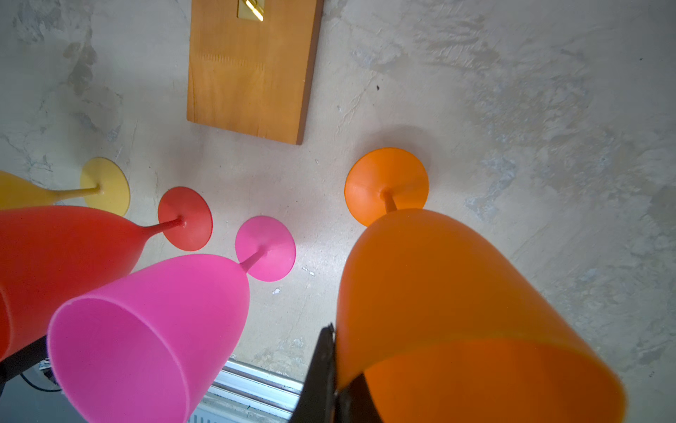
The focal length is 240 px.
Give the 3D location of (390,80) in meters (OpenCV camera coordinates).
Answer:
(0.052, -0.112, 0.222)

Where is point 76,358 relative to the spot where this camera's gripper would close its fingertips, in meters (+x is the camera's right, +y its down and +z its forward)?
(-0.144, 0.028, 0.039)

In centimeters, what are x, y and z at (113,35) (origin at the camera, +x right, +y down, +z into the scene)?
(-24.6, -18.0, 26.4)

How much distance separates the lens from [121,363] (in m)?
0.146

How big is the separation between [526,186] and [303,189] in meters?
0.214

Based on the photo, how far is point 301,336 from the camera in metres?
0.292

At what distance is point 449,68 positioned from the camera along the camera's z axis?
211 mm

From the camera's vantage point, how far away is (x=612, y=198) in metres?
0.208

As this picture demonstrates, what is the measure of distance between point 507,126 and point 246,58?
0.244m

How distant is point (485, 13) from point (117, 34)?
0.374 meters

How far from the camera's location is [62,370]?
129 mm

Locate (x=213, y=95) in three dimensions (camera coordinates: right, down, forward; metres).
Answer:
(-0.119, -0.104, 0.234)

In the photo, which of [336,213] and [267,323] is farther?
[267,323]

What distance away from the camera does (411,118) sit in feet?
0.736

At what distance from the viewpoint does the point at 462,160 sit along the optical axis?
0.223 metres

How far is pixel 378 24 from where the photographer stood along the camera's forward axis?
21.5 cm

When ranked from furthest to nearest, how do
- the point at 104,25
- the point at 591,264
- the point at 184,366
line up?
the point at 104,25 > the point at 591,264 > the point at 184,366

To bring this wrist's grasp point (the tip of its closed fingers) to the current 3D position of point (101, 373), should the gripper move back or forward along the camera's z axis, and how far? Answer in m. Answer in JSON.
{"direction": "forward", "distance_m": 0.045}

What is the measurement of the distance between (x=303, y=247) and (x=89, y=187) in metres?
0.292

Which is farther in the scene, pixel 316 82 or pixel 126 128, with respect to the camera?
pixel 126 128

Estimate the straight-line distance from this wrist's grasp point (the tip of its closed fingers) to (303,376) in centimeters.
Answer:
25.9

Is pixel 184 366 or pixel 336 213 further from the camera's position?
pixel 336 213

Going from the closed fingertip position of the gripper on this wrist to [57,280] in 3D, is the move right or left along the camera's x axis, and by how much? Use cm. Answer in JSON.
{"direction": "left", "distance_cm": 16.7}

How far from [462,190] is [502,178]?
3.5 centimetres

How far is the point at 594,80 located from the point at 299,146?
25.8 centimetres

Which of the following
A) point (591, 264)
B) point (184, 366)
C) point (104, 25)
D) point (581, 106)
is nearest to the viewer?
point (184, 366)

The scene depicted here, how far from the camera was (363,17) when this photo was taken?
216mm
